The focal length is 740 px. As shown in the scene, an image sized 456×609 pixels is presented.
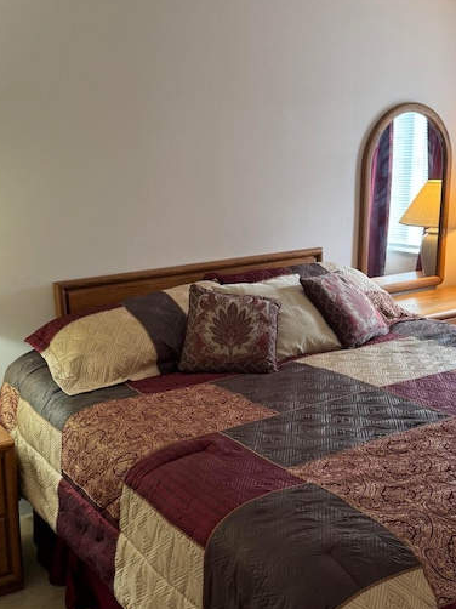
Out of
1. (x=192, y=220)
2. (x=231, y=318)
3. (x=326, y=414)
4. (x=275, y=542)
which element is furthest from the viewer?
(x=192, y=220)

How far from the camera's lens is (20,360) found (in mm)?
3001

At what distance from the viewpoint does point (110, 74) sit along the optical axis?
3154 millimetres

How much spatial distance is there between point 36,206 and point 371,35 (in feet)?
6.54

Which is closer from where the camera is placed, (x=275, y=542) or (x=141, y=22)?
(x=275, y=542)

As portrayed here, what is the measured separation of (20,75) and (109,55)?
398mm

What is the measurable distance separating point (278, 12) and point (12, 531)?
2.57 meters

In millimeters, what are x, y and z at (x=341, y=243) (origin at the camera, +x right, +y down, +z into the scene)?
(608, -326, 4028)

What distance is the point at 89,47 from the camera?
3083mm

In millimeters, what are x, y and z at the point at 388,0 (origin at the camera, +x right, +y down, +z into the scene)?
(825, -1556, 3927)

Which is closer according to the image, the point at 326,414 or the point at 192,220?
the point at 326,414

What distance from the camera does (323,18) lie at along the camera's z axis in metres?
3.72

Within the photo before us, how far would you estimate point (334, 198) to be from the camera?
3.95 m

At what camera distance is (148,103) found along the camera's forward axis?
3271 mm

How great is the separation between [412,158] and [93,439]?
2.65 meters

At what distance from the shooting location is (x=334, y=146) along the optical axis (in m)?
3.89

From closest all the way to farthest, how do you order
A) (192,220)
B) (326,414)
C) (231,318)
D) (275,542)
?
(275,542), (326,414), (231,318), (192,220)

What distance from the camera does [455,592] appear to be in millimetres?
1587

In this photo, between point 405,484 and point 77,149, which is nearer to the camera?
point 405,484

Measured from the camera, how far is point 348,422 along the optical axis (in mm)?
2344

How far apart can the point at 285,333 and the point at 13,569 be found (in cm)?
137

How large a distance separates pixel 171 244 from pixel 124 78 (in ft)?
2.43

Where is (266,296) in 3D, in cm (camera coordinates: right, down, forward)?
(16, -3, 312)
